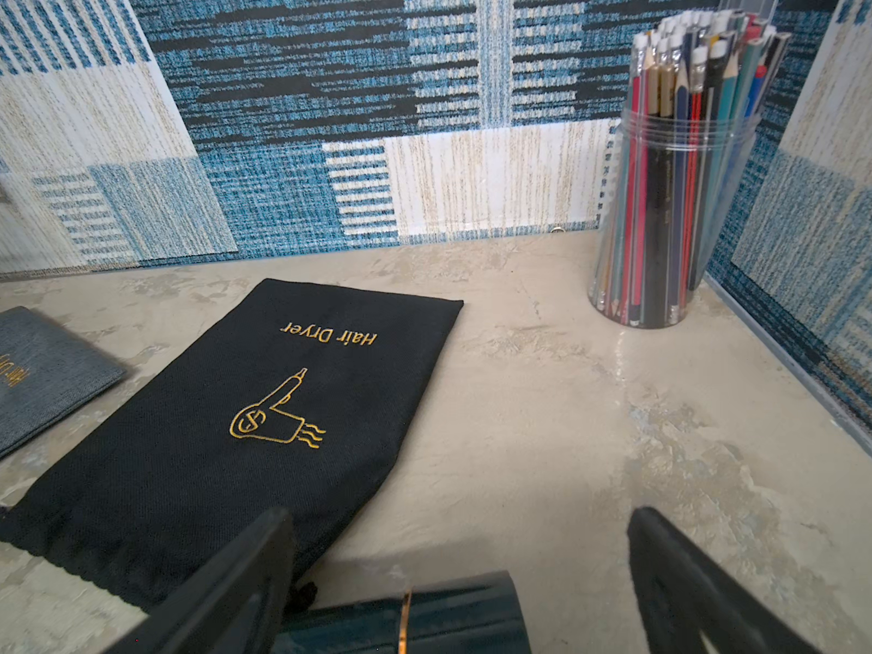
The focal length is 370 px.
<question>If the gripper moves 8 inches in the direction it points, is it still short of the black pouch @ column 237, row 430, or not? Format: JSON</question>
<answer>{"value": false}</answer>
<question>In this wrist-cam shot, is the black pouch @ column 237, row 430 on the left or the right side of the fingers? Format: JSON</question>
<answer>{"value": "left"}</answer>
